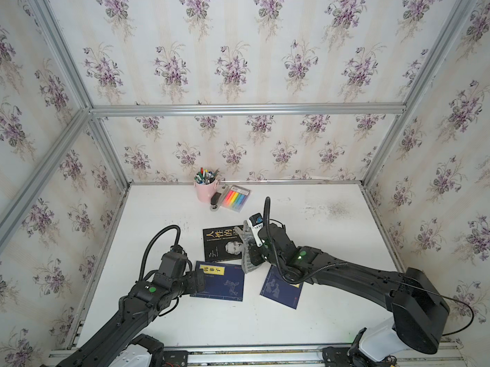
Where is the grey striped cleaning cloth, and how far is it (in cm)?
(244, 233), 83.6 cm
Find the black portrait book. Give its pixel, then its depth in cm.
(220, 243), 100.8 cm
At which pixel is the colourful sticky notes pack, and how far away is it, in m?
(234, 199), 1.158 m
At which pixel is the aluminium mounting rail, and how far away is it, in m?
(241, 364), 0.763 m
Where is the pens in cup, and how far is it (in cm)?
(205, 176), 112.4 cm
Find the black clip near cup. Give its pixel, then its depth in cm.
(215, 198), 111.8 cm
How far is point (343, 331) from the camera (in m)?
0.818
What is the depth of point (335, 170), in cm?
125.2
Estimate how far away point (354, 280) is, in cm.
51.1
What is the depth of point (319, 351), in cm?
78.6
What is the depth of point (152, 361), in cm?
64.2
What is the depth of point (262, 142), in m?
1.130
